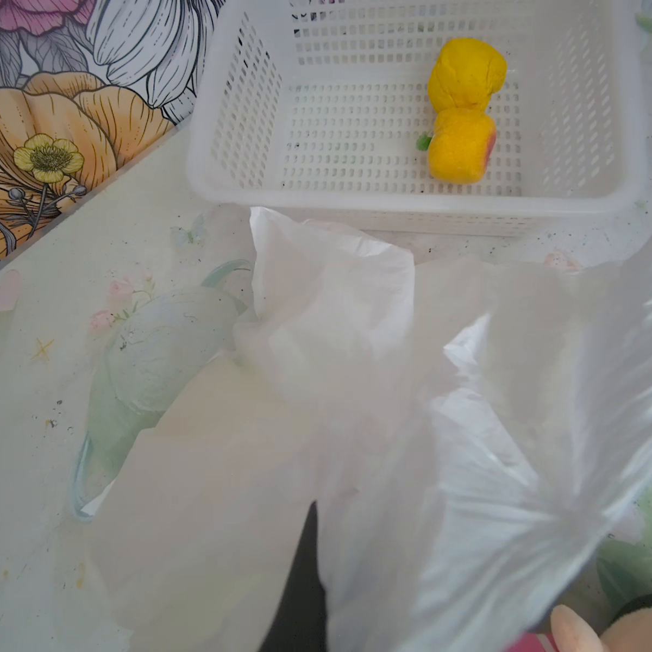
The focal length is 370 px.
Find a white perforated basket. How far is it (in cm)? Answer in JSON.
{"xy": [313, 114], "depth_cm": 43.3}
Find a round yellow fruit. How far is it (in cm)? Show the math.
Position in the image: (469, 71)
Edge pixels: (431, 75), (505, 75)
Span in the image = 505 - 431 = 74 px
True span ≈ 7.0 cm
Distance = focal length × true span / span in the image = 370 × 7.0 / 74 = 35.0 cm
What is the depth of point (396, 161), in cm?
40.2
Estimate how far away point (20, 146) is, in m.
0.396
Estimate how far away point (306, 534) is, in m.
0.070
